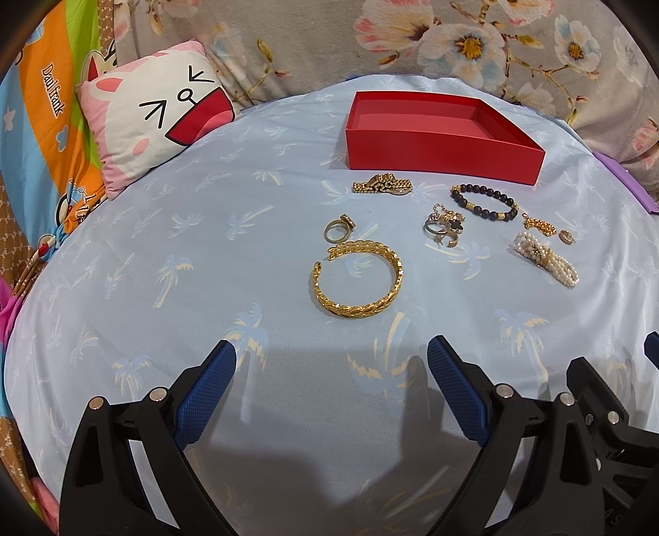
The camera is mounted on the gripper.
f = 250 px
Query: Need depth of the surface at (350, 172) from the camera. I need it in cm.
Result: 27 cm.
Query: Tell me the distance from the viewpoint to the surface at (197, 149). I need it in cm.
Result: 42 cm.
Query: Okay, the surface at (508, 270) versus the surface at (508, 177): which one's closer to the camera?
Result: The surface at (508, 270).
Query: Range to the surface at (431, 412) (cm)?
Result: 10 cm.
Query: Depth reading at the surface at (349, 438) (cm)?
Result: 10 cm.
Query: Distance from camera to the surface at (168, 377): does it exceed 7 cm? True or false?
Result: True.
Query: Estimate the true distance between the surface at (349, 438) and the surface at (431, 412). I need it in cm.
Result: 4 cm.
